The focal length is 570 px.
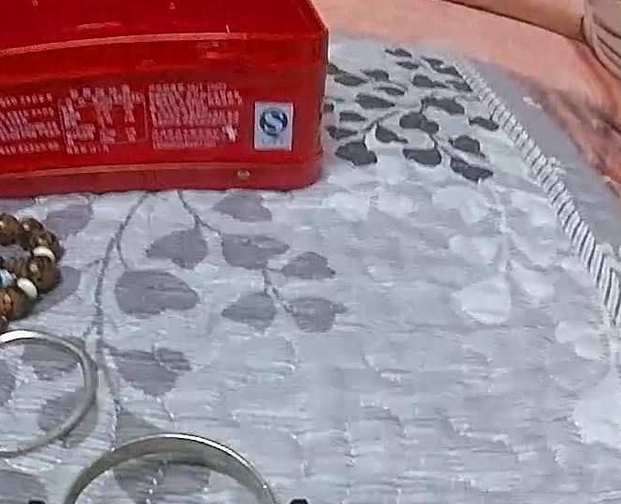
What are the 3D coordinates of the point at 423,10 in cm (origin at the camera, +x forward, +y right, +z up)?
(80.0, 18.4, 36.5)

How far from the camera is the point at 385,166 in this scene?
0.883 ft

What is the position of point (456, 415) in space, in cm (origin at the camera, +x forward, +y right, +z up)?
(16.0, 4.4, -4.5)

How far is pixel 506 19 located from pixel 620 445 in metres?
0.836

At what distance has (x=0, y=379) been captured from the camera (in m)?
0.148

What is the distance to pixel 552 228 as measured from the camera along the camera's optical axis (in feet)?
0.817

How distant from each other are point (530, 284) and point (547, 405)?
0.059m

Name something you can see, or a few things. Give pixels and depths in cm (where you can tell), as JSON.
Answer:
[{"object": "open red tin box", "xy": [64, 94], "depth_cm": 19.9}, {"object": "thinner silver bangle", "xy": [20, 403]}]

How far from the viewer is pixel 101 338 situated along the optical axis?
16.6 cm

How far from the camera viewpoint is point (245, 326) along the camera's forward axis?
176mm

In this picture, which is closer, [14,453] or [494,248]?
[14,453]

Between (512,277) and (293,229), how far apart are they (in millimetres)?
87

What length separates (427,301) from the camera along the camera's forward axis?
0.642 feet

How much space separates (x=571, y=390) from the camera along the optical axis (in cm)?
17.4

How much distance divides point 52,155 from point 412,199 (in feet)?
0.496

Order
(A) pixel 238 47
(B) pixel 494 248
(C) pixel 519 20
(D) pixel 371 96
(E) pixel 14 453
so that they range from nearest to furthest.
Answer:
(E) pixel 14 453, (A) pixel 238 47, (B) pixel 494 248, (D) pixel 371 96, (C) pixel 519 20

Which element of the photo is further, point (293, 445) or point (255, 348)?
point (255, 348)

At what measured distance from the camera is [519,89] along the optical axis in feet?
1.312
